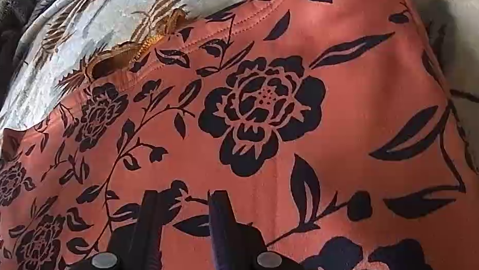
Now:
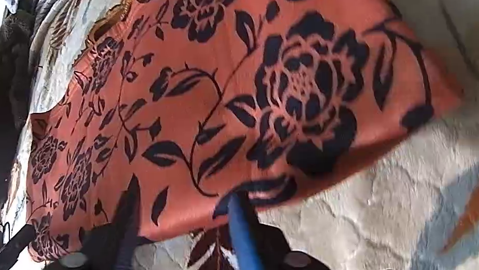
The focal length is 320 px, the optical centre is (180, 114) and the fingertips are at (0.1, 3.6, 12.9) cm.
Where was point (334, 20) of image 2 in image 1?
[437, 268]
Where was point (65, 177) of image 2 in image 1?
[25, 228]
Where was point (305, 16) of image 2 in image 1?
[403, 243]
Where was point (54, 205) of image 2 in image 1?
[5, 251]
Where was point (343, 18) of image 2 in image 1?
out of view
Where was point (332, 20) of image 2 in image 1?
[434, 267]
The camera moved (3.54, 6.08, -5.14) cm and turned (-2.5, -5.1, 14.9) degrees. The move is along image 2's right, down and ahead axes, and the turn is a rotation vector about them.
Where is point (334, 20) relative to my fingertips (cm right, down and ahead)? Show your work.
Same point in image 1: (437, 268)
Lens distortion: too large to triangulate
Estimated depth ≈ 11.3 cm
Right of the camera ≈ 6.2 cm
Down from the camera ≈ -3.8 cm
From the fingertips = (right, down, depth) - fingertips = (6.2, -3.8, 11.3) - (0.1, 3.6, 12.9) = (6.1, -7.4, -1.6) cm
Between the fingers? no
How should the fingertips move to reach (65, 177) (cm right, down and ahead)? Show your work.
Same point in image 1: (25, 228)
Lens distortion: too large to triangulate
Estimated depth ≈ 33.7 cm
Right of the camera ≈ -12.9 cm
Down from the camera ≈ 7.0 cm
From the fingertips = (right, down, depth) - fingertips = (-12.9, 7.0, 33.7) - (0.1, 3.6, 12.9) = (-13.0, 3.4, 20.8) cm
Between the fingers? no
